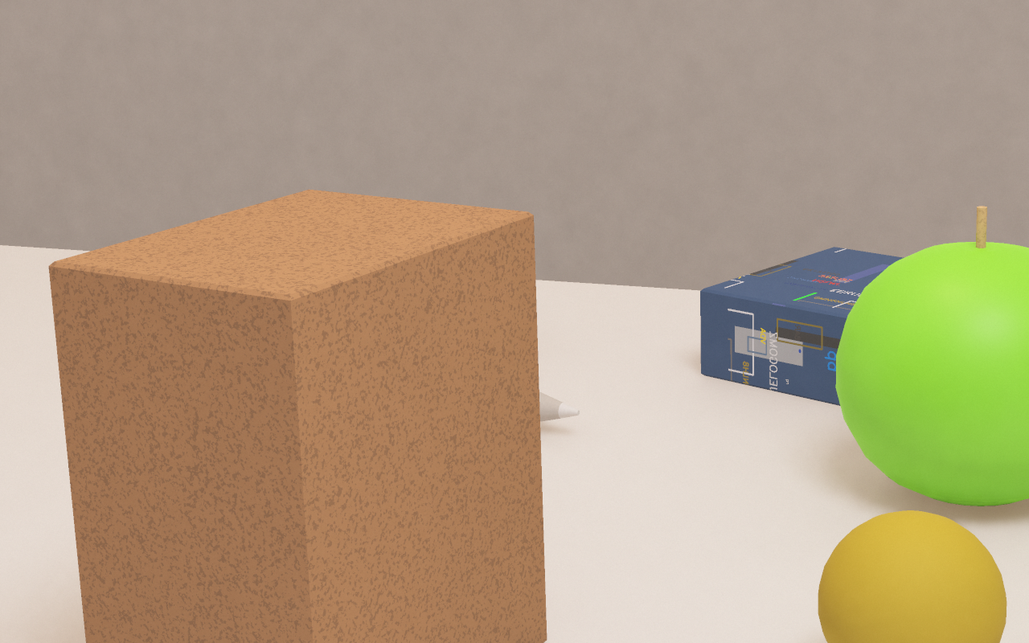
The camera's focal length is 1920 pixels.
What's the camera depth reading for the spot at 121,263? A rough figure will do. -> About 36 centimetres.
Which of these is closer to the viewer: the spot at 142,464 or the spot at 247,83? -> The spot at 142,464.
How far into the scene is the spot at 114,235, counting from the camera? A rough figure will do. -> About 429 centimetres.
